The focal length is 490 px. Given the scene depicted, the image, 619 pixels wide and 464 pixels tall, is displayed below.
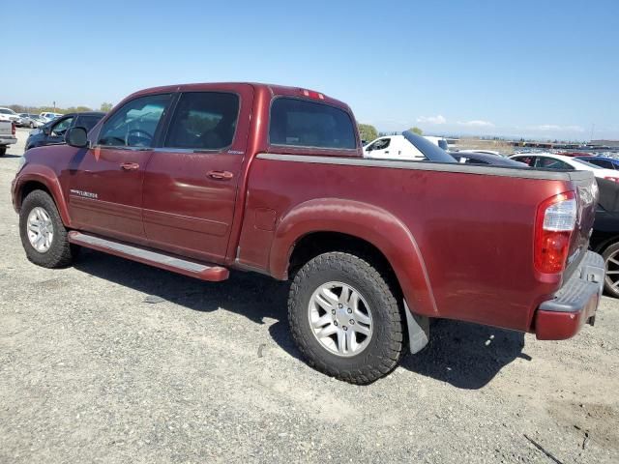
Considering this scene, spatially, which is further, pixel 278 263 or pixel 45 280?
pixel 45 280

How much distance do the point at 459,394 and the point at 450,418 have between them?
322mm

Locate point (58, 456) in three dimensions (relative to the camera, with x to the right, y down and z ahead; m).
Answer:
(-1.20, 1.08, 2.35)

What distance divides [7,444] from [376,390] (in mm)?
2062

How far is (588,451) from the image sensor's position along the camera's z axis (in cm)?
262

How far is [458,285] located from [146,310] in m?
2.70

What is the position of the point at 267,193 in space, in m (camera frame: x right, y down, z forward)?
(-0.29, -0.26, 3.40)

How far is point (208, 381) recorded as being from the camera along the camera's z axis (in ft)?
10.3

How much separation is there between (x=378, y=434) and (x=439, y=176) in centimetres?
145

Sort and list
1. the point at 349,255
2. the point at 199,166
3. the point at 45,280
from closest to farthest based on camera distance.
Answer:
the point at 349,255 → the point at 199,166 → the point at 45,280

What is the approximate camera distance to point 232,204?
355cm

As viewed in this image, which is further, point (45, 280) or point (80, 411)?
point (45, 280)

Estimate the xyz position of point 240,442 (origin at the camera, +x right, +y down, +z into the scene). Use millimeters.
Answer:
(-358, 1090, 2543)

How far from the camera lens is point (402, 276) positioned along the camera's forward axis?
2.84 m

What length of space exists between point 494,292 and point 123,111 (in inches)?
145

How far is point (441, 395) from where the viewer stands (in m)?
3.15

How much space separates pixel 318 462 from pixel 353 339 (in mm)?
895

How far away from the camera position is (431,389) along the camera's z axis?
3.23m

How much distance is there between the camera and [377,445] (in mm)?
2590

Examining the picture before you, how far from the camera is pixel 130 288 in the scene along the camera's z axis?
4.77m

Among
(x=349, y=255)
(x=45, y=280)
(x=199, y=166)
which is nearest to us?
(x=349, y=255)

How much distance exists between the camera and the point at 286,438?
260 centimetres

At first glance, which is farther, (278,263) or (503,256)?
(278,263)
